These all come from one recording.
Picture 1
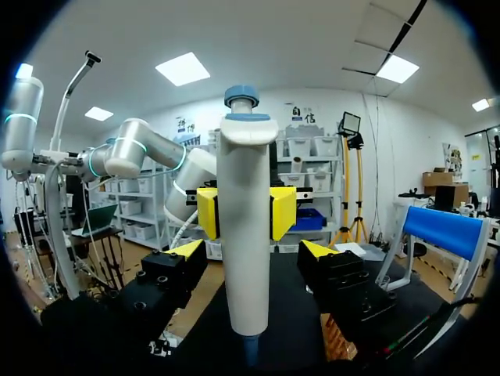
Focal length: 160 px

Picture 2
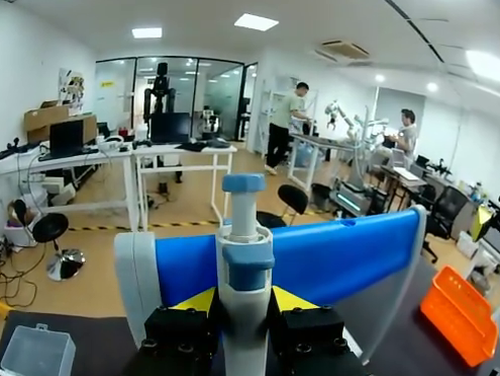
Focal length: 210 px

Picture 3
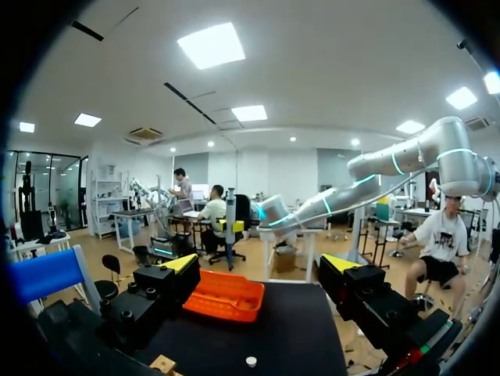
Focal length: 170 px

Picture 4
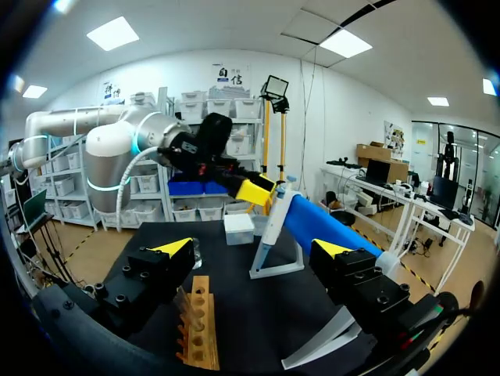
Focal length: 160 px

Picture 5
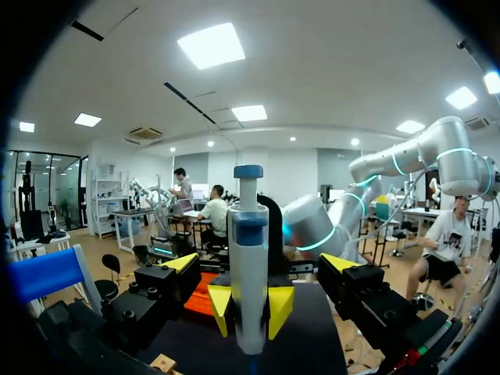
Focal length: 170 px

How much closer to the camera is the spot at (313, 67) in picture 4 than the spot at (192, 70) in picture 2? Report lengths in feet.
8.4
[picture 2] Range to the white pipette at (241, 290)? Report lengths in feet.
0.3
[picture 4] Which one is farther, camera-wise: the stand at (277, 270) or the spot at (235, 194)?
stand at (277, 270)
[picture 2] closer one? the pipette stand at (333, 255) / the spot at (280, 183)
pipette stand at (333, 255)
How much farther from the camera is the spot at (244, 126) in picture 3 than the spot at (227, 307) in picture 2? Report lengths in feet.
11.7
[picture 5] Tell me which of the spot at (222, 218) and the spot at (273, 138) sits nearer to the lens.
spot at (222, 218)
